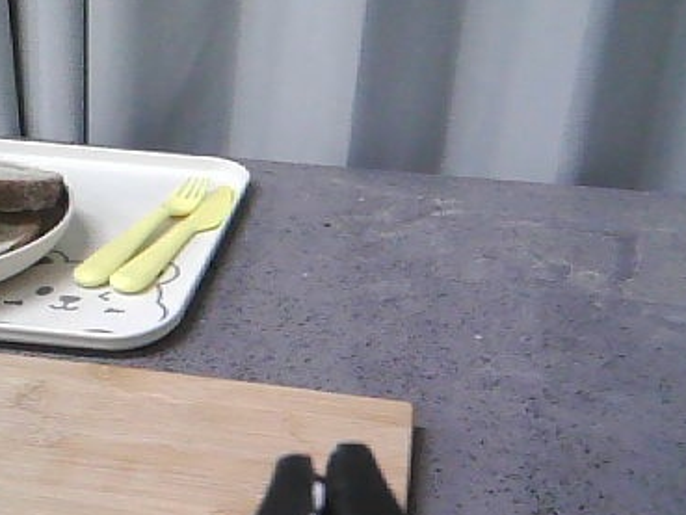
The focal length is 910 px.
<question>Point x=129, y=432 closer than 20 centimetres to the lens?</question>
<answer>No</answer>
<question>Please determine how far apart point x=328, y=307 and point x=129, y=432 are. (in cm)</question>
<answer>16.9 centimetres</answer>
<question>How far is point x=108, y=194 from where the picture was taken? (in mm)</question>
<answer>650 millimetres</answer>
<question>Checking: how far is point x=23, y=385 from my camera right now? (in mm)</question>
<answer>413 millimetres</answer>
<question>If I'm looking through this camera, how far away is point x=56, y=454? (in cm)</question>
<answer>37.0 centimetres</answer>
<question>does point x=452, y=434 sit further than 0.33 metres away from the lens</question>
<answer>Yes</answer>
